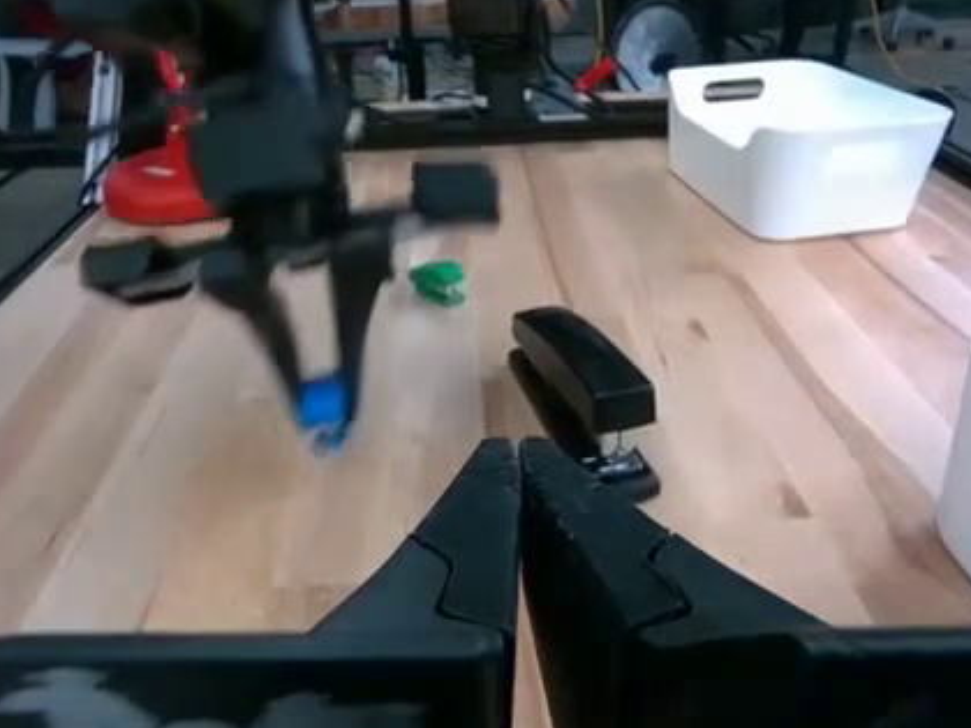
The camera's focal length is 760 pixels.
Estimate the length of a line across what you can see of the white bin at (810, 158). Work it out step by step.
Actual span ~ 19.5 cm
Edges: (669, 150), (937, 150)
Span in pixels = 937 - 669 = 268 px
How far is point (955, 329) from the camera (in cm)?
41.9
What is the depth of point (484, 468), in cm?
9.4
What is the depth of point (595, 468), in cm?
32.3
